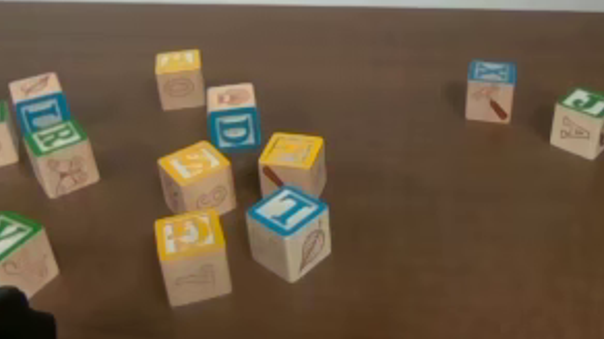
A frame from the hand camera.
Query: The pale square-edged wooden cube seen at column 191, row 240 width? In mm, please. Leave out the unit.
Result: 30
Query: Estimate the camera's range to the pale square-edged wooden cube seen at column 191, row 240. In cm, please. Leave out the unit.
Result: 31.5
